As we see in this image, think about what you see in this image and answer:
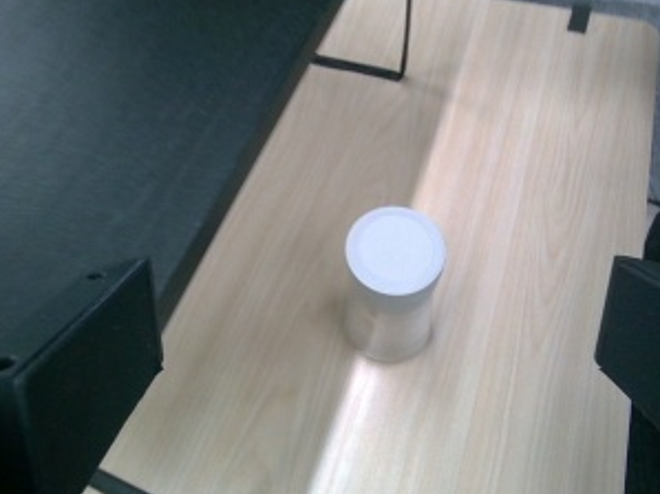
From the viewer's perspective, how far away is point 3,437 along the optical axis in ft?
0.193

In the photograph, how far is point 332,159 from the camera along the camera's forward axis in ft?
1.885

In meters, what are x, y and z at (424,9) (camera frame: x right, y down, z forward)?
(0.139, -0.348, 0.698)

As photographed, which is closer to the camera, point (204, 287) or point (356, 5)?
point (204, 287)

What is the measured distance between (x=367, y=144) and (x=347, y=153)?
0.027 m

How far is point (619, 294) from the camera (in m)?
0.089

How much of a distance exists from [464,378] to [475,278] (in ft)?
0.336

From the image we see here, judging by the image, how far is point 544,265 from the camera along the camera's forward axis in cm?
48.7

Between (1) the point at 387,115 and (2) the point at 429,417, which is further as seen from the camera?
(1) the point at 387,115

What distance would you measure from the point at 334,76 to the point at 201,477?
1.646 feet

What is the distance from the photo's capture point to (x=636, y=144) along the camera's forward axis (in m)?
0.553

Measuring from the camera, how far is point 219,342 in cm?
47.3

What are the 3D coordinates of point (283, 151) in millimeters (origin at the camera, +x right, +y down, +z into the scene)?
(-57, -117, 586)

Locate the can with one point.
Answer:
(394, 281)

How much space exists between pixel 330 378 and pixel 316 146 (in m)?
0.282

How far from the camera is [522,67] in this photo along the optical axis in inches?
24.67

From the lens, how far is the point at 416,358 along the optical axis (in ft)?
1.482

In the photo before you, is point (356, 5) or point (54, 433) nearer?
point (54, 433)
